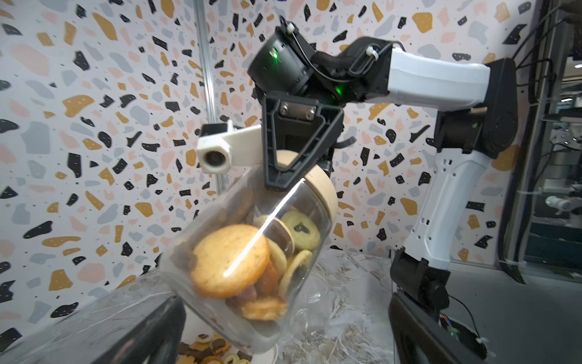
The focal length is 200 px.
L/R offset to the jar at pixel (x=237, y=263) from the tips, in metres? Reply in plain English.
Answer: Laterally, the jar at pixel (x=237, y=263) lies away from the gripper tips by 0.024 metres to the left.
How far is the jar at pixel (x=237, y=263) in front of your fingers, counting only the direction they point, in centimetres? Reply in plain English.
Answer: For the fingertips to be even with the jar at pixel (x=237, y=263), the arm must advance 1.0 centimetres.
